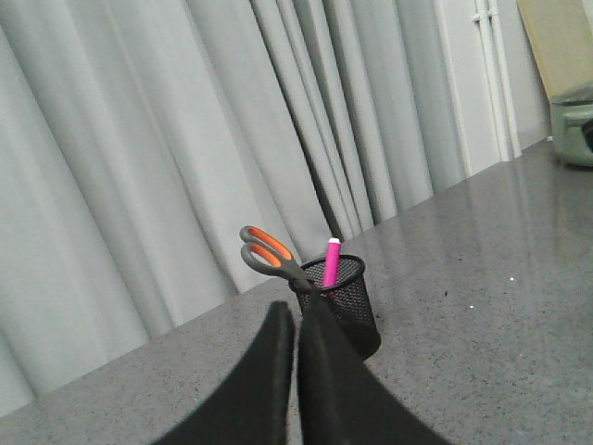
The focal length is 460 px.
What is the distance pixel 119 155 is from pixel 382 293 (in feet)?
1.346

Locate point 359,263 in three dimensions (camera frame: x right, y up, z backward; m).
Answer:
(0.070, -0.067, -0.517)

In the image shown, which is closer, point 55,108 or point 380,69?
point 55,108

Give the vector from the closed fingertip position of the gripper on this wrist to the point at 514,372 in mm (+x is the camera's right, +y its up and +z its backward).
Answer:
(200, -121, -306)

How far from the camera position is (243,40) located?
0.767 metres

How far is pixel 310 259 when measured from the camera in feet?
2.885

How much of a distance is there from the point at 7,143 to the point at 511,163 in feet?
3.266

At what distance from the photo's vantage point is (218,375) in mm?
546

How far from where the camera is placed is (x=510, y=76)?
1.118m

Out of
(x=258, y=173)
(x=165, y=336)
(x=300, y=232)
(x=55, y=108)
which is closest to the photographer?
(x=55, y=108)

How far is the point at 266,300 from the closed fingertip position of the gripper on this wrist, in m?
0.600

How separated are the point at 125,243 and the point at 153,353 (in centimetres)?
16.2

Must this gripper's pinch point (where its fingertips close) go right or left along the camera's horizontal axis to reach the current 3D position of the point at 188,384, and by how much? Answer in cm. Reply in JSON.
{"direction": "left", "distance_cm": 12.8}

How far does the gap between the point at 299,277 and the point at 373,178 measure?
0.477 metres

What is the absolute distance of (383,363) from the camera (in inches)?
19.10

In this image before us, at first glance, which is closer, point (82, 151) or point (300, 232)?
point (82, 151)

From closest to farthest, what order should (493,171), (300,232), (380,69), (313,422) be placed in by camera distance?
(313,422)
(300,232)
(380,69)
(493,171)

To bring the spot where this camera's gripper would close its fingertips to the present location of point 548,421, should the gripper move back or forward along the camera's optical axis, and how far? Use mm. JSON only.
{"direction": "forward", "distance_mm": 245}

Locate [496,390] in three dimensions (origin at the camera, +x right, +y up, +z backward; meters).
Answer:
(0.176, -0.165, -0.407)

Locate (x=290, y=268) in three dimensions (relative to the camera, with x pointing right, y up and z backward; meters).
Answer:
(-0.007, -0.070, -0.495)

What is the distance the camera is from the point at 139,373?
598 mm

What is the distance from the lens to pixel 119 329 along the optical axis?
64.5 cm

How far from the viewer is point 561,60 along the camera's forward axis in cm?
116.1

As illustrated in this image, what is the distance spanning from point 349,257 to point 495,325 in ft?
0.563

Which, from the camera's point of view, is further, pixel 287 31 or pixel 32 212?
pixel 287 31

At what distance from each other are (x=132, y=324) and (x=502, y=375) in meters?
0.487

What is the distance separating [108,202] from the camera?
659mm
